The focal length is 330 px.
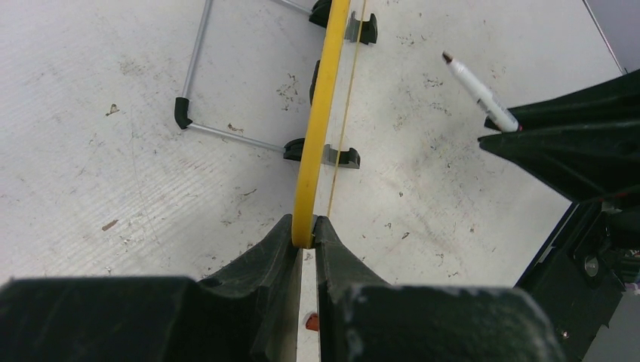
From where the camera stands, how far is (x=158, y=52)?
10.92 inches

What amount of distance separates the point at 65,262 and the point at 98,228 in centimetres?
3.2

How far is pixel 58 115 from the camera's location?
0.810ft

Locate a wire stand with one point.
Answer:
(182, 113)

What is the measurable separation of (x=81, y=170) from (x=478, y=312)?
29.6cm

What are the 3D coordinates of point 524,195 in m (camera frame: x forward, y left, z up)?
(0.429, -0.272, -0.014)

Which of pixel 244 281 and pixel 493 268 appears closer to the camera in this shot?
pixel 244 281

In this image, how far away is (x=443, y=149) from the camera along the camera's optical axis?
38.4cm

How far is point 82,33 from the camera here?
10.14 inches

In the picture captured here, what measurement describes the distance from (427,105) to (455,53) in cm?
8.7

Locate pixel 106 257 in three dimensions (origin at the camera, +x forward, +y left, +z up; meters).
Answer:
(0.251, 0.164, -0.056)

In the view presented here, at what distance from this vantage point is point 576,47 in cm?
50.2

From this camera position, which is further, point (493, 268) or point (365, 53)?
point (493, 268)

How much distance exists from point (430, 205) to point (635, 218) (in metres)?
0.309

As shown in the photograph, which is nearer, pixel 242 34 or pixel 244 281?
pixel 244 281

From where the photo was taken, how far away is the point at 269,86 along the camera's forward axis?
312mm

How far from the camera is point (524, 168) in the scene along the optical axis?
232mm

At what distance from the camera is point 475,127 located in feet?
1.337
